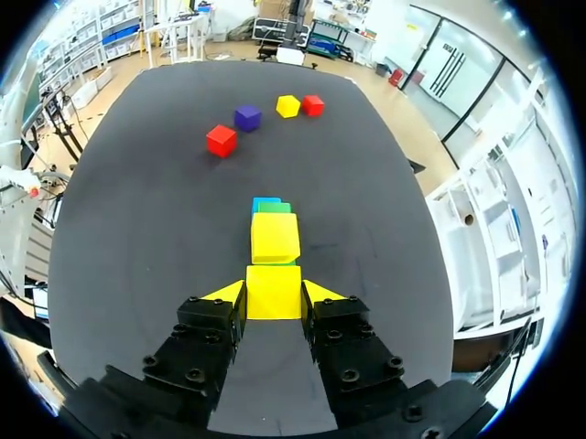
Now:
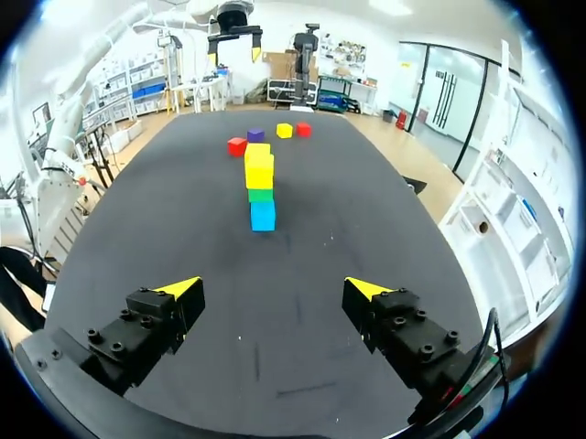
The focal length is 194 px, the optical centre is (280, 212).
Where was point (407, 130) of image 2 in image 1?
[400, 88]
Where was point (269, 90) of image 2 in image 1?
[255, 28]
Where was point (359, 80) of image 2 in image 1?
[357, 30]
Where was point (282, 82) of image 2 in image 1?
[272, 22]
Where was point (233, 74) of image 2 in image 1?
[215, 11]
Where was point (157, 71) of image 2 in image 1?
[131, 14]
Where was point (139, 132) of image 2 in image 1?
[109, 79]
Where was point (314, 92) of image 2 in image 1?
[306, 35]
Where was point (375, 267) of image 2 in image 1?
[386, 335]
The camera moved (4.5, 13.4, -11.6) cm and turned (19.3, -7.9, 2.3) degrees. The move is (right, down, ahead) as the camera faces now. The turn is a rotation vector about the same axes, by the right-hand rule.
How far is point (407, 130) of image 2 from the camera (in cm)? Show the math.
In image 1: (400, 88)
Lens distortion: too large to triangulate
Estimated depth ≈ 338.8 cm
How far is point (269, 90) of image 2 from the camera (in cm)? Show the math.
In image 1: (255, 28)
Lens distortion: too large to triangulate
Estimated depth ≈ 317.2 cm
